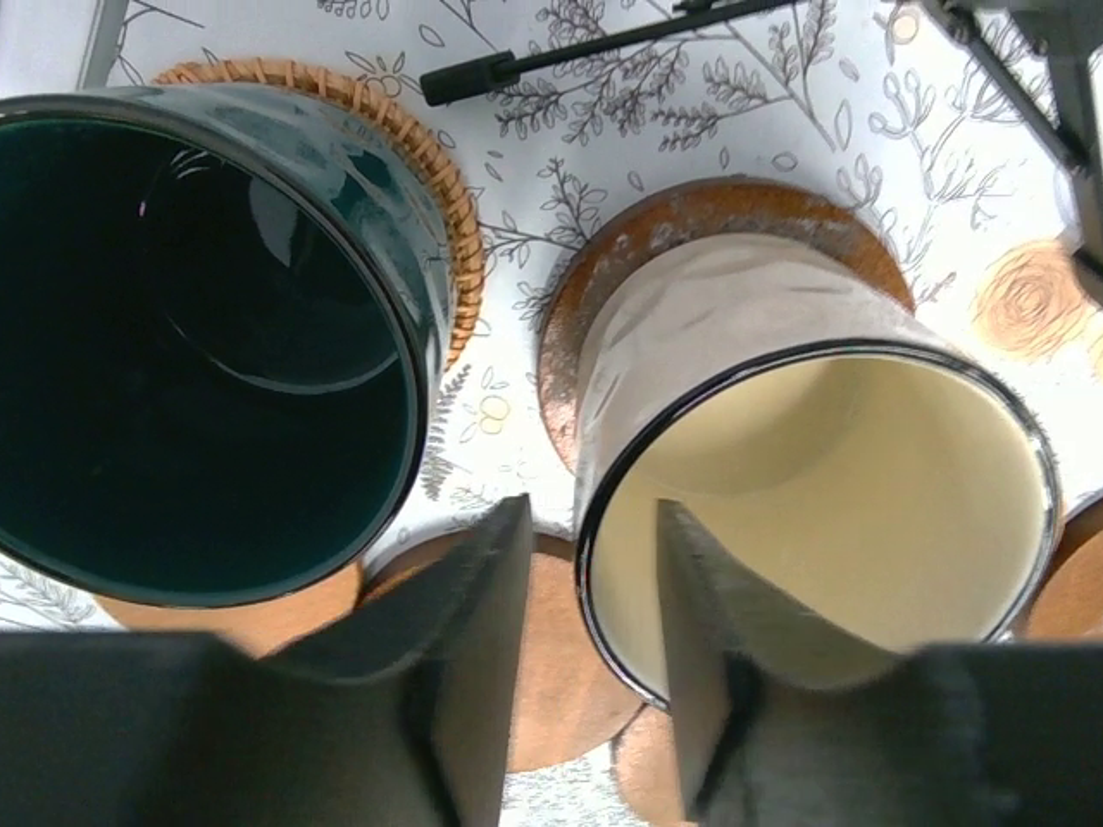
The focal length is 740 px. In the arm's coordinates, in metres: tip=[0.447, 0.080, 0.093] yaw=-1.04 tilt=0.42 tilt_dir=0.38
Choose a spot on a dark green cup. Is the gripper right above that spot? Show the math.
Dark green cup: pixel (159, 259)
Where the gripper would land: (590, 514)
Error right in the picture ≈ -0.104 m
Error up in the picture ≈ 0.039 m
Picture right, in the arm's axes = (cos(yaw), sin(yaw)) = (cos(-1.04), sin(-1.04)) = (0.506, -0.862)
Picture up, in the arm's axes = (-sin(yaw), cos(yaw)) = (0.862, 0.506)
Move = error right × picture right + error up × picture up = -0.104 × (0.506, -0.862) + 0.039 × (0.862, 0.506) = (-0.019, 0.109) m
Goal = tip + move = (0.447, 0.080) + (-0.019, 0.109) = (0.428, 0.189) m
Length of the move = √((-0.019)² + 0.109²) = 0.111 m
Lined up (within 0.02 m)? 0.111 ≥ 0.02, so no
